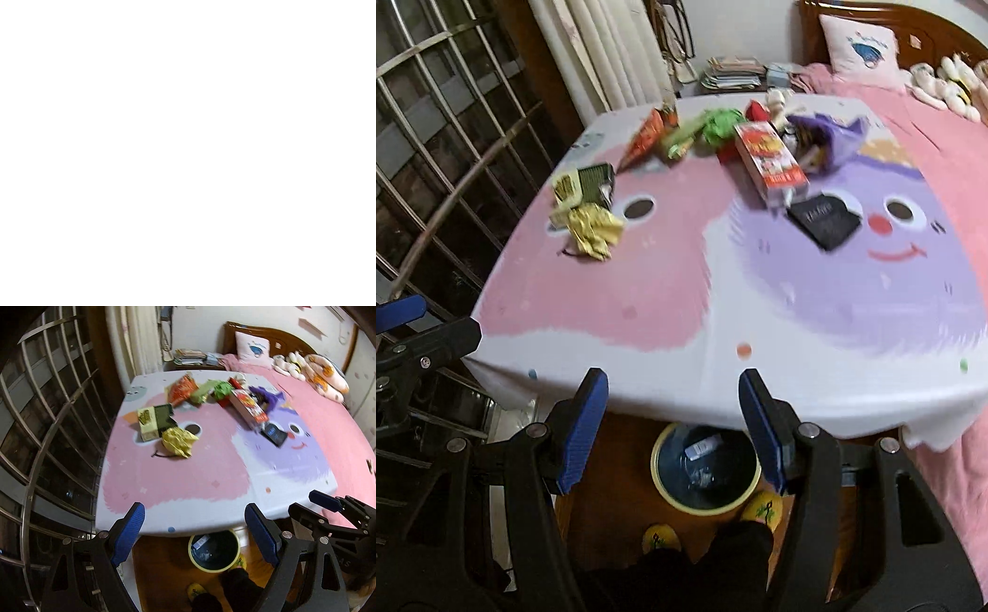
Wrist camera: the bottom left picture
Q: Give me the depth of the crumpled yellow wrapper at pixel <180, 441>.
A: About 29.8 centimeters.
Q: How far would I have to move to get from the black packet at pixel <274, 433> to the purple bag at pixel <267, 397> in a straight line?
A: About 13.2 centimeters.
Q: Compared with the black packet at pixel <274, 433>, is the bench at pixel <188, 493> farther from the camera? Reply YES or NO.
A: NO.
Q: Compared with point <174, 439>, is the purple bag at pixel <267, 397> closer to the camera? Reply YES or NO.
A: NO.
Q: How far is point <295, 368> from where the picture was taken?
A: About 104.2 centimeters.
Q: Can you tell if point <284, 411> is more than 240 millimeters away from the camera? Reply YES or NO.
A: YES.
